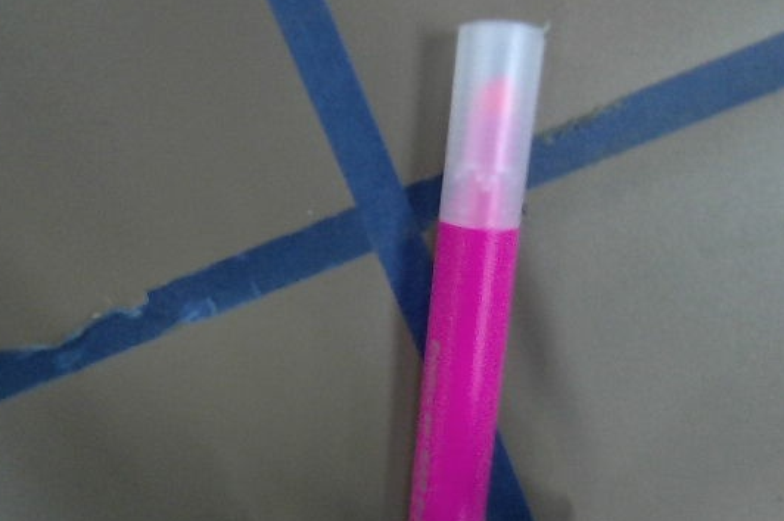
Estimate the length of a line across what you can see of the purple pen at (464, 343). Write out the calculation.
Actual span ~ 1.6 cm
Opposite edges: (428, 339), (504, 348)
Span in the image = sqrt((504 - 428)**2 + (348 - 339)**2) = 77 px
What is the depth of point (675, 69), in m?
0.134
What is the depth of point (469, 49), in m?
0.127
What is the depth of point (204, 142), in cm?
13.5
